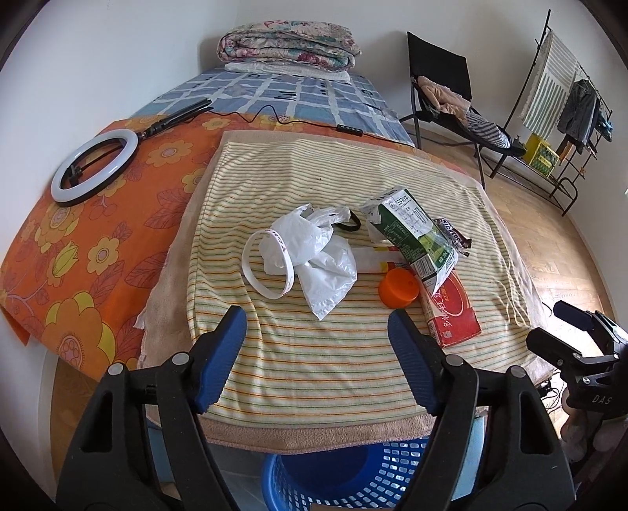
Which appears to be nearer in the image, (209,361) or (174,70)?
(209,361)

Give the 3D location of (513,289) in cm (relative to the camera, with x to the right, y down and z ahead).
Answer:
(36.6, 7.7, 32.9)

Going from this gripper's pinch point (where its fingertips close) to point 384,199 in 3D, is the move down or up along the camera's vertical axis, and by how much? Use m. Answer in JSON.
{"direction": "up", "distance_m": 0.091}

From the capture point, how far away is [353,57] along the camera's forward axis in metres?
0.950

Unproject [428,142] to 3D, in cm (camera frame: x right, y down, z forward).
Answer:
(83.1, -76.5, 151.1)

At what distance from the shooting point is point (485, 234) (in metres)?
0.400

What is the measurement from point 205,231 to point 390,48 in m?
1.802

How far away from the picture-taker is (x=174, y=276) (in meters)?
0.240

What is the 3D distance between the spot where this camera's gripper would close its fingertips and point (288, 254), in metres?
0.111

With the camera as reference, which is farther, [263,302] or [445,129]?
[445,129]

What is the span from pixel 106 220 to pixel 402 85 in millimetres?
1906

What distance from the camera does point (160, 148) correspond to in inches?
16.11

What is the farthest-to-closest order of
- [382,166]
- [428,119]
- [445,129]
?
1. [445,129]
2. [428,119]
3. [382,166]

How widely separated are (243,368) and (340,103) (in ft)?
2.892

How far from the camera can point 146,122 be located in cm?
48.9

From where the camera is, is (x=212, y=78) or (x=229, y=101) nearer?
(x=229, y=101)

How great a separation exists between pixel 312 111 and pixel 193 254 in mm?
626

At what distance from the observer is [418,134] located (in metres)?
1.134

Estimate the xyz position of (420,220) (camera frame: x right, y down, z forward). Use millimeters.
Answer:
(135, -34, 288)

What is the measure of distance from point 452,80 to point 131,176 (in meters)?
1.825

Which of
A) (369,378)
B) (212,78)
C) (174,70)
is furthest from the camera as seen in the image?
(212,78)

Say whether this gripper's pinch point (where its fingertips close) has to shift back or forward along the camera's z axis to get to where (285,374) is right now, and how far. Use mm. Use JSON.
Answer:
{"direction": "forward", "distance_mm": 75}

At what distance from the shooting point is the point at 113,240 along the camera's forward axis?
0.263m

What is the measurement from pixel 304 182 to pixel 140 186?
292 millimetres

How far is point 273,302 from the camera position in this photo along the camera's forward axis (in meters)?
0.246

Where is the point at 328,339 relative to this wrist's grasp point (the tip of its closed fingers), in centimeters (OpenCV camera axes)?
(1.5, 5.9, 10.3)

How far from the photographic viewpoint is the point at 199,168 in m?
0.382
